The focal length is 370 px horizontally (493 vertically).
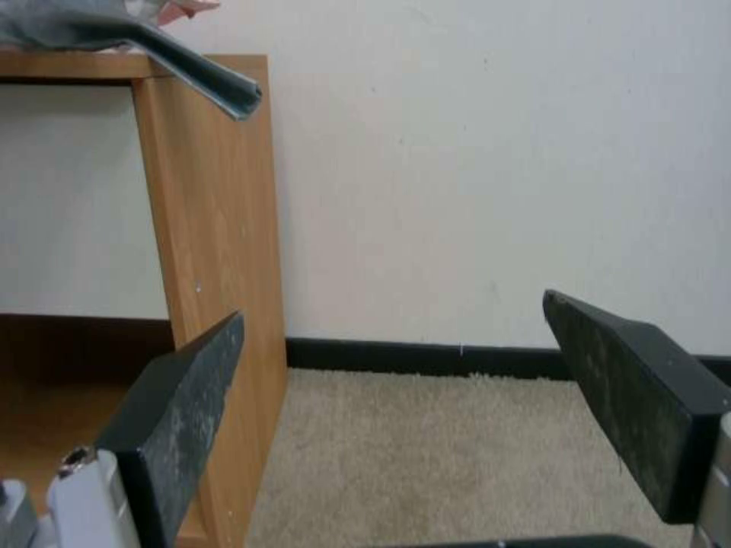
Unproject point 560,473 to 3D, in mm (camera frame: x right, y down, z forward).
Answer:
(320, 245, 616)

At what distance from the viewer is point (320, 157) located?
0.653m

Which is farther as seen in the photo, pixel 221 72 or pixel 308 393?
pixel 308 393

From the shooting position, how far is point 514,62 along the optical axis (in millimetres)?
601

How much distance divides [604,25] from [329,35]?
436 millimetres

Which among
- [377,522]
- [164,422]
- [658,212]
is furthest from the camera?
[658,212]

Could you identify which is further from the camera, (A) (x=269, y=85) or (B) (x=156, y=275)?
(A) (x=269, y=85)

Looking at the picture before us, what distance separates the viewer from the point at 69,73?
254 mm

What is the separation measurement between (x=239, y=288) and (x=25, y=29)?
0.262m

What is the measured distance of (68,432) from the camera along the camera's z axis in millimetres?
525

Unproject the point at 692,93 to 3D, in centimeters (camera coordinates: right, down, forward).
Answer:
(54.0, -23.0, 61.3)

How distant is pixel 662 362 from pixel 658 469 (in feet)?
0.057

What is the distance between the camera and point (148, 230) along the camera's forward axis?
0.311 m

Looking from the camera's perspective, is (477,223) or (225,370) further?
(477,223)

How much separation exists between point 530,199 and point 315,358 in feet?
1.567

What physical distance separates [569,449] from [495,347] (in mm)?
194

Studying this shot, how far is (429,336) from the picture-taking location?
77.2 cm

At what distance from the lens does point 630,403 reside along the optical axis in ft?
0.283

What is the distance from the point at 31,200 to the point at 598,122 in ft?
2.503

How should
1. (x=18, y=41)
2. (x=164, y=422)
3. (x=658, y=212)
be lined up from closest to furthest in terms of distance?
(x=164, y=422), (x=18, y=41), (x=658, y=212)

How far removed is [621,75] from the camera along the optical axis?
606mm

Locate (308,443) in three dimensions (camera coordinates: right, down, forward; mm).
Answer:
(-101, 214, 640)

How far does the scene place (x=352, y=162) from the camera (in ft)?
2.153
